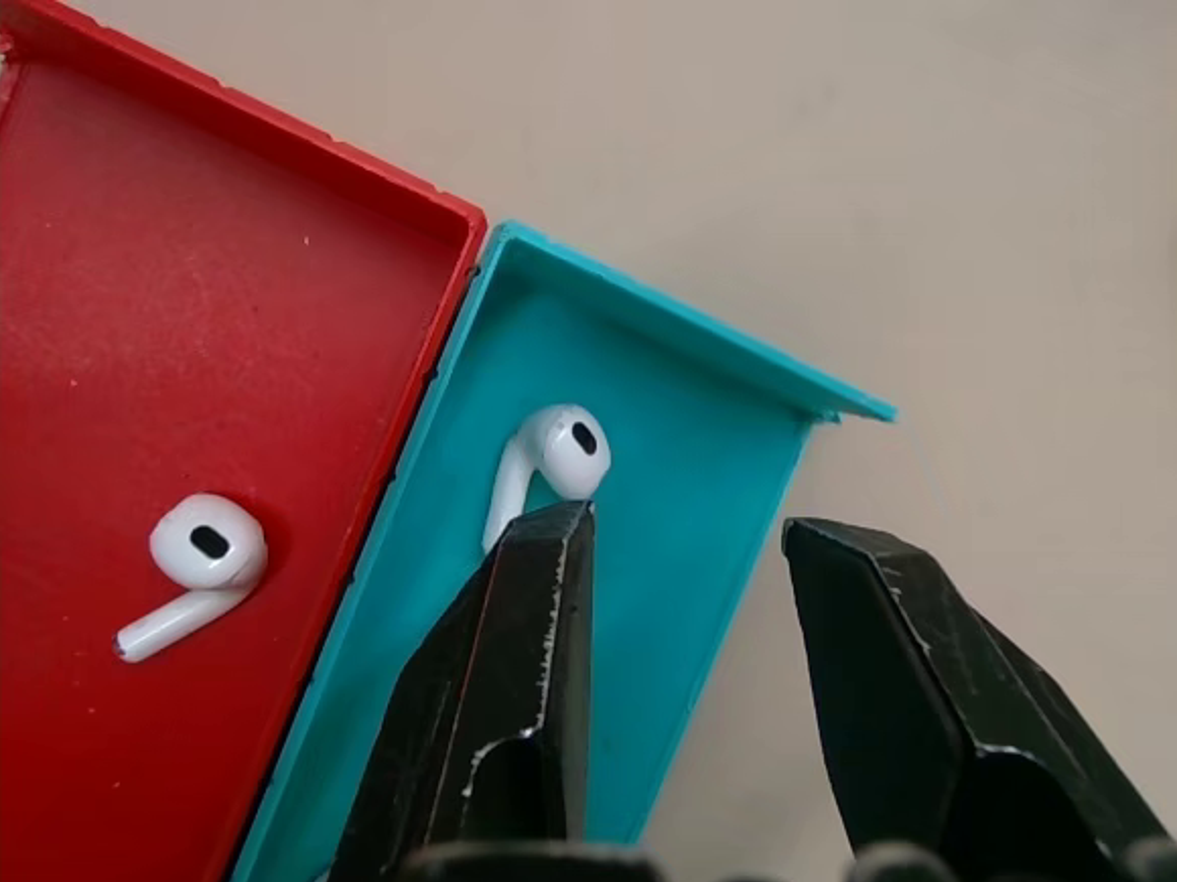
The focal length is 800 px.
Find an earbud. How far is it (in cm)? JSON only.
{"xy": [208, 542], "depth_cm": 12.4}
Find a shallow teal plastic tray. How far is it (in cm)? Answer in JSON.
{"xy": [709, 414], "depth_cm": 15.3}
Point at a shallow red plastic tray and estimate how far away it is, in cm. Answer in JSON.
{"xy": [230, 292], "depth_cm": 13.1}
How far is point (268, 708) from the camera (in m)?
0.139
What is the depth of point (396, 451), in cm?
13.5
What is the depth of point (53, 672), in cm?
13.1
